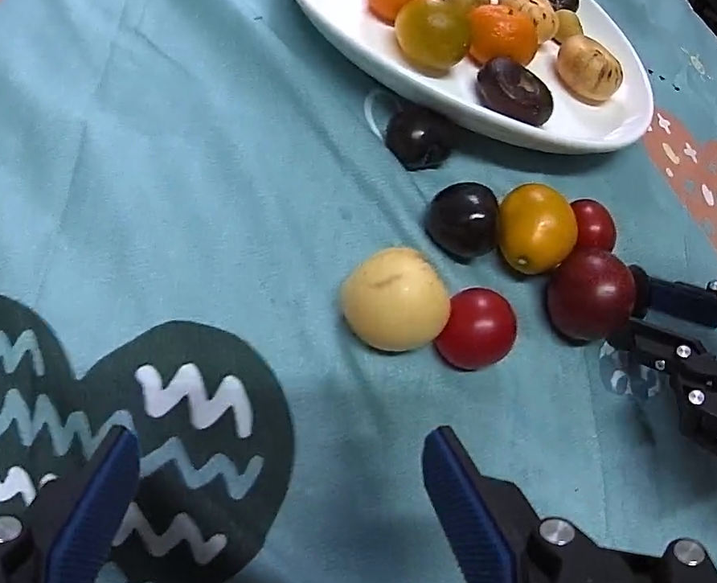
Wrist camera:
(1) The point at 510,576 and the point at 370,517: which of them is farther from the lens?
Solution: The point at 370,517.
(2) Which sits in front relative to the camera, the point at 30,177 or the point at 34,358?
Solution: The point at 34,358.
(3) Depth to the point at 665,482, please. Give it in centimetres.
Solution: 20.0 cm.
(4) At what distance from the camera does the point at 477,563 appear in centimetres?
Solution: 8.4 cm.
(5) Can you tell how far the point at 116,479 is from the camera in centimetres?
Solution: 9.2 cm.
